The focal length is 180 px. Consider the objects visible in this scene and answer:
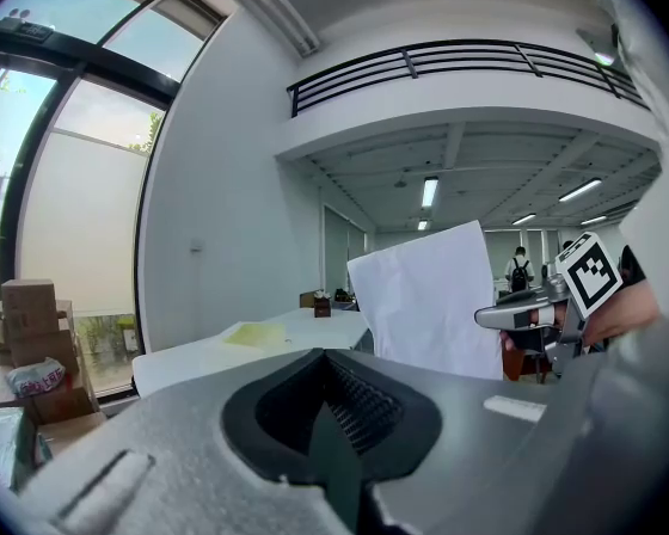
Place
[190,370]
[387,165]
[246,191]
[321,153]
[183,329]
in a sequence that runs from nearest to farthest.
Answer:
[190,370]
[183,329]
[246,191]
[321,153]
[387,165]

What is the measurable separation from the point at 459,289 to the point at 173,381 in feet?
2.328

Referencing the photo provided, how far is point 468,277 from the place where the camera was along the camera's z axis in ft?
0.788

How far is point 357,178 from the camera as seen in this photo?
9.854 ft

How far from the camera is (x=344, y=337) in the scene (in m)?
0.800

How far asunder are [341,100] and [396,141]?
87.2 cm

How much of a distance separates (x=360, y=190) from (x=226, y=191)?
108.91 inches

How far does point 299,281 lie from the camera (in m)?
2.336

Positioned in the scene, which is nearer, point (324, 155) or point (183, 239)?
point (183, 239)

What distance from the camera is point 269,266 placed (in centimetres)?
182.7

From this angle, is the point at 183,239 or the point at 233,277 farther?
the point at 233,277

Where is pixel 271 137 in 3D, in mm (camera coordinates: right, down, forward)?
(-721, -1541, 1771)

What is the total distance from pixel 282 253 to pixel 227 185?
3.125 feet

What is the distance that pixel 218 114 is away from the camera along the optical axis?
110.2 cm

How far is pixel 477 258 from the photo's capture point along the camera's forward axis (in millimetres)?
238

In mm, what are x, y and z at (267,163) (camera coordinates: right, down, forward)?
(-734, -1162, 1736)

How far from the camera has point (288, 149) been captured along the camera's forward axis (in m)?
1.752

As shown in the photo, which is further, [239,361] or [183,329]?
[183,329]

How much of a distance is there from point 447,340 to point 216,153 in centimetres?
183.0

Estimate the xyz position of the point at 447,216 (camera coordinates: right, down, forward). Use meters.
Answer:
(3.414, -1.498, 4.896)

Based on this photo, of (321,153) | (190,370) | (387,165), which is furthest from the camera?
(387,165)

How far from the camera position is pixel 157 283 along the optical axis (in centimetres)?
83.5

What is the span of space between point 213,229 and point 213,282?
418mm
